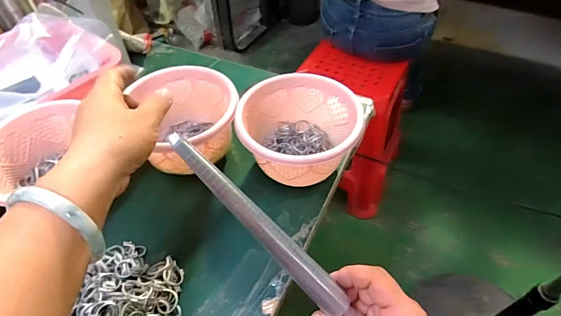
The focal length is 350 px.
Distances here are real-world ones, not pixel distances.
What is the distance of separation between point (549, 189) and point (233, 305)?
3.637 ft

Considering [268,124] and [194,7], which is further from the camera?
[194,7]

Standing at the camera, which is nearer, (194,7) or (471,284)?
(471,284)

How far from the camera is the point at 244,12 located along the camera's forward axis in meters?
1.928

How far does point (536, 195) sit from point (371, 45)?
0.702 m

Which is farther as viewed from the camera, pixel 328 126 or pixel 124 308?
pixel 328 126

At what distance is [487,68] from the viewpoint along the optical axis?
154.1 cm

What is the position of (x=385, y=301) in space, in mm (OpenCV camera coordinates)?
(77, 104, 255)

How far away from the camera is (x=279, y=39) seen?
78.64 inches

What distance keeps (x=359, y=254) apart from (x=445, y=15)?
4.674ft

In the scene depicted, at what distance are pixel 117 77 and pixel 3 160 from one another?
0.740ft

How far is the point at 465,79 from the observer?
5.404 ft

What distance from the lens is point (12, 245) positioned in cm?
19.2

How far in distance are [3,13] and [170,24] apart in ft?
4.928

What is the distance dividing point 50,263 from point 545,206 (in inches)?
49.50

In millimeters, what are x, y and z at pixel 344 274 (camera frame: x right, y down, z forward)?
(50, 92, 276)

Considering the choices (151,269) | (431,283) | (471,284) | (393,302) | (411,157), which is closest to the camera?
(393,302)

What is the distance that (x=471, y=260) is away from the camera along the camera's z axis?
1166 millimetres

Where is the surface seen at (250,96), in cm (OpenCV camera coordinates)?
(-3.7, -7.6, 43.3)

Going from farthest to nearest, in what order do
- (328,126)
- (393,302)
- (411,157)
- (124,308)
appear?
(411,157) > (328,126) > (124,308) > (393,302)

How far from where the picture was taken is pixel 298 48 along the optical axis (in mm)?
1879

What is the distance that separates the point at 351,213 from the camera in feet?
4.205

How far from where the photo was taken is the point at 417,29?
3.111 ft
